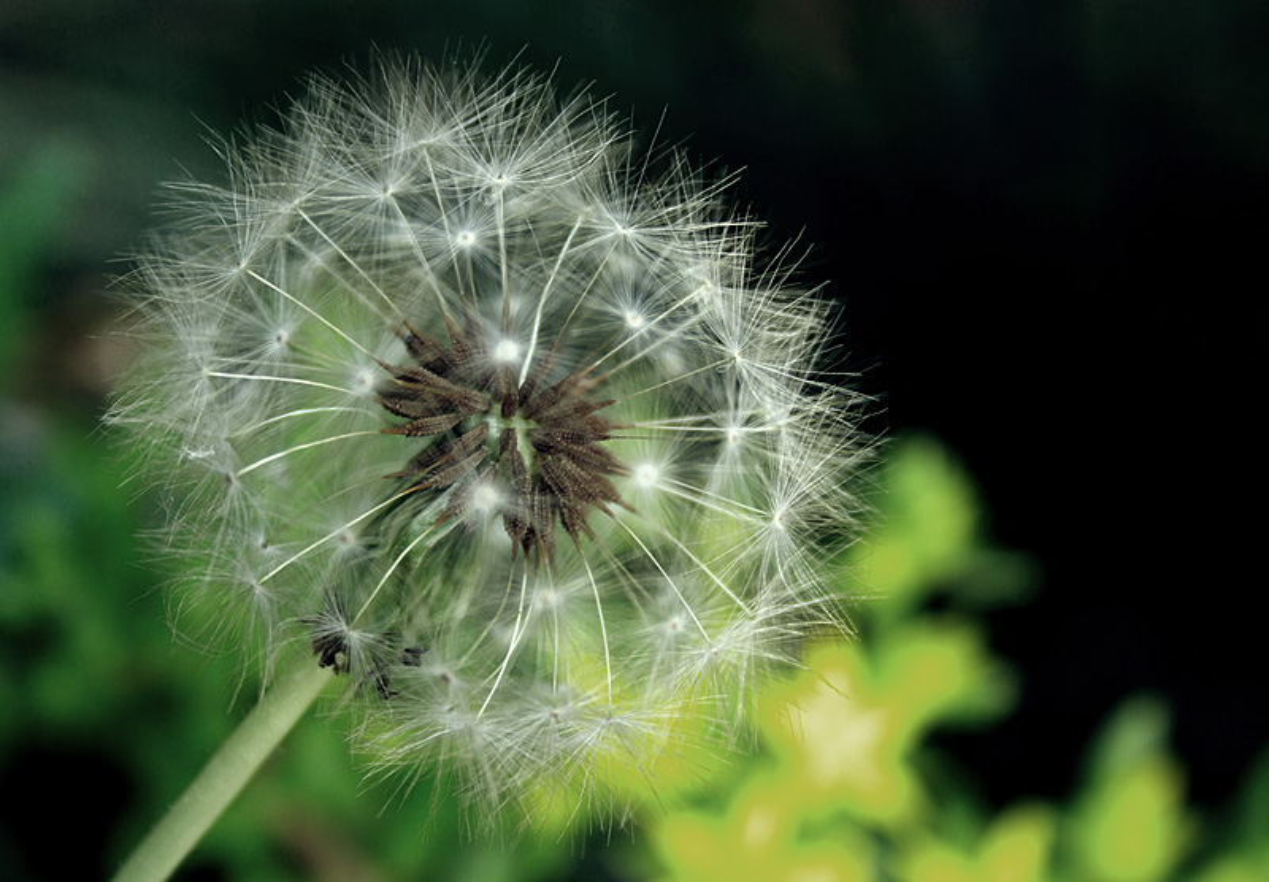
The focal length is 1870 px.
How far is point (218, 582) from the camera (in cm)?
10.9
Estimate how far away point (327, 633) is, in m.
0.101
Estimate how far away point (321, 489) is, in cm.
11.3
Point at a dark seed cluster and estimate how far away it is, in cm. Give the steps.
Location: (505, 435)
Endpoints: (403, 340), (609, 514)
Span in the image = sqrt((609 - 403)**2 + (514 - 340)**2) = 270 px
True span ~ 1.5 cm
Depth = focal length * true span / span in the image = 1870 * 1.5 / 270 = 10.4 cm
